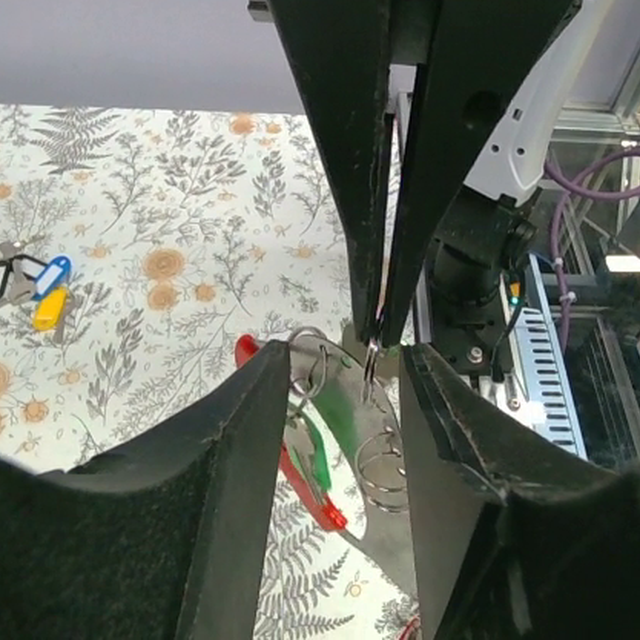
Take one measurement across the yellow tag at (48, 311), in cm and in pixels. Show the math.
True span ≈ 4.2 cm
Edge pixels: (42, 330), (56, 288)
Span in pixels = √((56 − 42)² + (330 − 288)²) = 44 px
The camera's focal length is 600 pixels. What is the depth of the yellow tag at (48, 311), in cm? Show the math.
Distance = focal length × true span / span in pixels = 600 × 4.2 / 44 = 57.3 cm
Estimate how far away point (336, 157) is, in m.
0.122
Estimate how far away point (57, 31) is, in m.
0.702
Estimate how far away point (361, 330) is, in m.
0.161
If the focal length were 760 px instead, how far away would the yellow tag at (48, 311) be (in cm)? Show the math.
Distance = focal length × true span / span in pixels = 760 × 4.2 / 44 = 72.5 cm
